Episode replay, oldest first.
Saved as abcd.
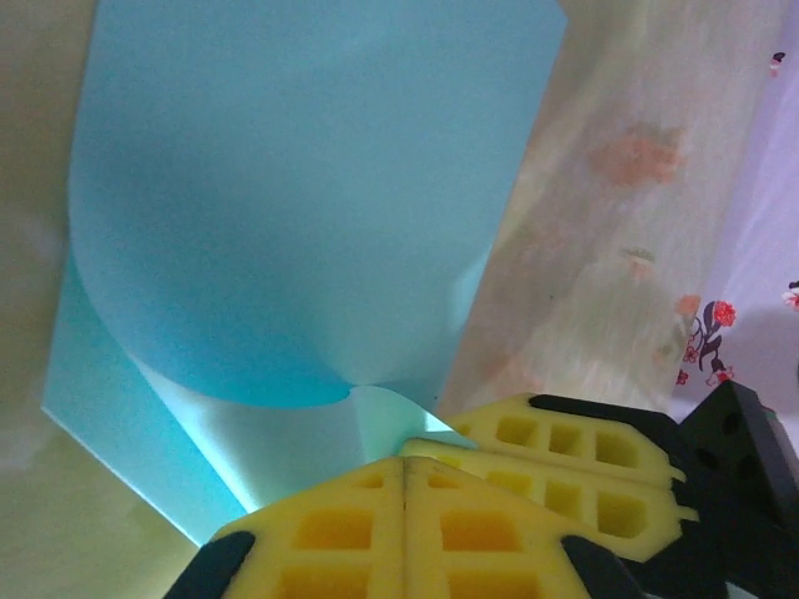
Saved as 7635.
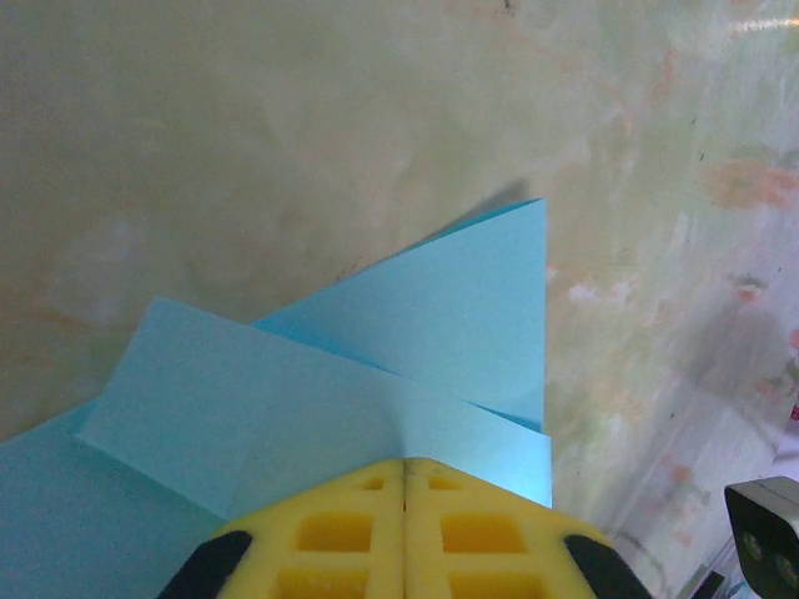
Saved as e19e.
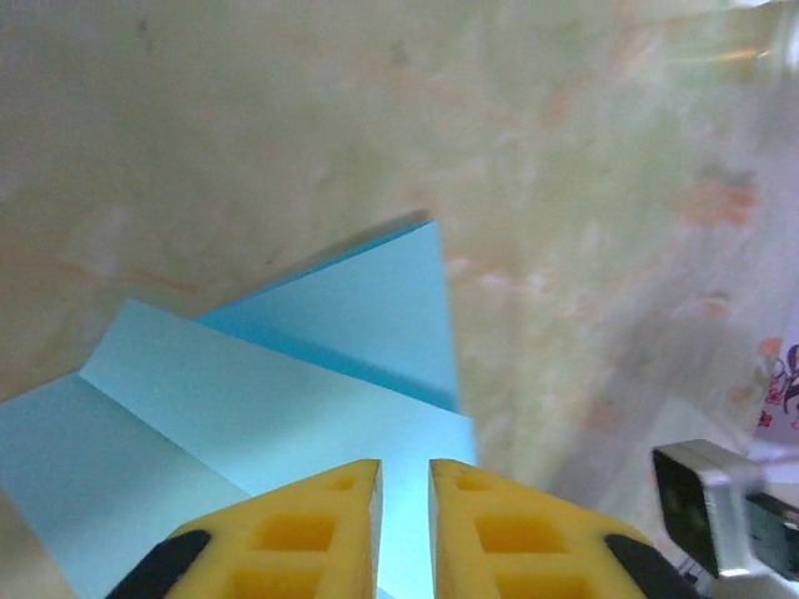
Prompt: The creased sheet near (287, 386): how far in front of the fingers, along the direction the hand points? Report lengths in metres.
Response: 0.016

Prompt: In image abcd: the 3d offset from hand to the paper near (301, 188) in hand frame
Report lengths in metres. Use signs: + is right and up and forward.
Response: -0.019, +0.047, +0.016

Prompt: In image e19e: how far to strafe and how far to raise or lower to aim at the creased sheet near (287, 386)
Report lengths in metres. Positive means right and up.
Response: -0.026, +0.003

